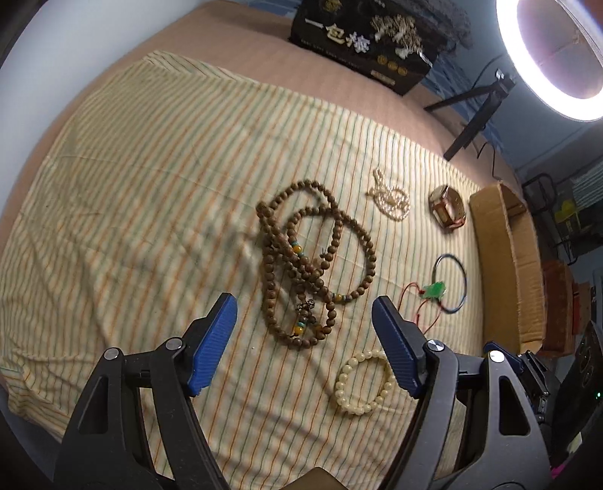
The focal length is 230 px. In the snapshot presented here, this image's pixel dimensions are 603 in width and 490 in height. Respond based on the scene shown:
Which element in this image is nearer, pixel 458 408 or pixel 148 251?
pixel 148 251

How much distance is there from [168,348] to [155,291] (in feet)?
0.280

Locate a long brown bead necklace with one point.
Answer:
[313,260]

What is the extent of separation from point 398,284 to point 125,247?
0.744 feet

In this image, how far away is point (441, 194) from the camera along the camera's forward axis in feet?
0.766

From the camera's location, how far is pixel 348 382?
157 mm

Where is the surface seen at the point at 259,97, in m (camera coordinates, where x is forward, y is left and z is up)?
(0.211, 0.046, 0.148)

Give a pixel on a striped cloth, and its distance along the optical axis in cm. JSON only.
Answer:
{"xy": [132, 189], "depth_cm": 14.5}

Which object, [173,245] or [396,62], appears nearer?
[173,245]

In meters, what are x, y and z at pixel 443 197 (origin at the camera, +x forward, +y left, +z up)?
(0.232, -0.163, 0.047)

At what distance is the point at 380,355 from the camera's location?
0.167 meters

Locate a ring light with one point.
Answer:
(554, 53)

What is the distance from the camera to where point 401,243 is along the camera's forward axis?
0.211 meters

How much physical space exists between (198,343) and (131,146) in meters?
0.182

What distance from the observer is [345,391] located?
0.502 ft

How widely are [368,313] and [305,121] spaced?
19.5 centimetres

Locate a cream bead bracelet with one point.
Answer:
[364,383]

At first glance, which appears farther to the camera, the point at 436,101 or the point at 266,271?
the point at 436,101

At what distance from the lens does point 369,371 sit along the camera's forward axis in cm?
16.6

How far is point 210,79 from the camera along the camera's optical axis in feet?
0.654

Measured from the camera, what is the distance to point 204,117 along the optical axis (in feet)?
0.602
